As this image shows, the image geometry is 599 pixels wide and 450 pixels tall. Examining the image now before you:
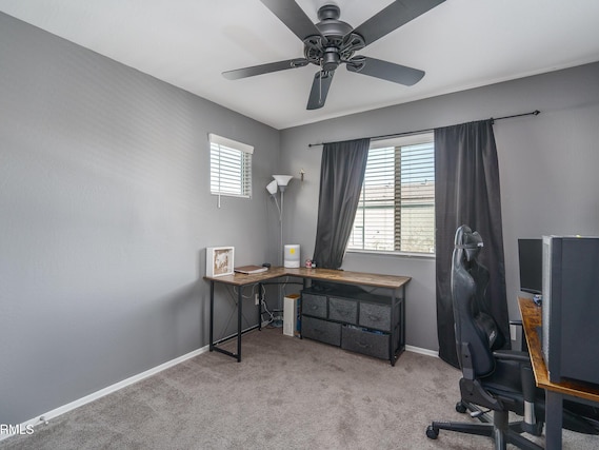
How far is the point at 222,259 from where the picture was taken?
303cm

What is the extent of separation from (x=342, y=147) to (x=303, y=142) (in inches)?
24.4

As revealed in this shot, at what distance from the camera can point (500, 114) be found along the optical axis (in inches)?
102

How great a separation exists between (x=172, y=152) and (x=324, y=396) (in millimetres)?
2435

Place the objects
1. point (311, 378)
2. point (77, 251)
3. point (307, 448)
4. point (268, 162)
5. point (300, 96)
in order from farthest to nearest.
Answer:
point (268, 162)
point (300, 96)
point (311, 378)
point (77, 251)
point (307, 448)

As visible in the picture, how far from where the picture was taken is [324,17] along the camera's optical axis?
168 cm

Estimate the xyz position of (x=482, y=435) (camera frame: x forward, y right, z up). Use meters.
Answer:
(1.74, 1.08, -1.25)

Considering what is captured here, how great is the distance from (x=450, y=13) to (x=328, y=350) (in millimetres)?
2884

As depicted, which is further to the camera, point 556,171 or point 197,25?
point 556,171

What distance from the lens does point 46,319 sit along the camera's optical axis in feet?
6.22

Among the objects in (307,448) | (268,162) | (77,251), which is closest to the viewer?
(307,448)

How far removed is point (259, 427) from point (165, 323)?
4.27 feet

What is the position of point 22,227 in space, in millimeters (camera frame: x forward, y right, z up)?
(1796, -1747, -13)

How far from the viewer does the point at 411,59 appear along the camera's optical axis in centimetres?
224

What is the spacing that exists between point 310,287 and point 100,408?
2.21 m

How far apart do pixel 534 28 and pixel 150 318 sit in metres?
3.54

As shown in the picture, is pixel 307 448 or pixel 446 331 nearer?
pixel 307 448

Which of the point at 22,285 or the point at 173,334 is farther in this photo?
the point at 173,334

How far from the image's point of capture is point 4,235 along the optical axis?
173cm

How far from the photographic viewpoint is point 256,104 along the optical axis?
3.12 metres

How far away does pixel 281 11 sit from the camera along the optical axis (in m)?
1.32

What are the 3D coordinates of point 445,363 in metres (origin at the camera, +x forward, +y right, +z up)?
(2.73, 1.36, -1.29)

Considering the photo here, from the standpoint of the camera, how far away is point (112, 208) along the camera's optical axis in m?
2.24
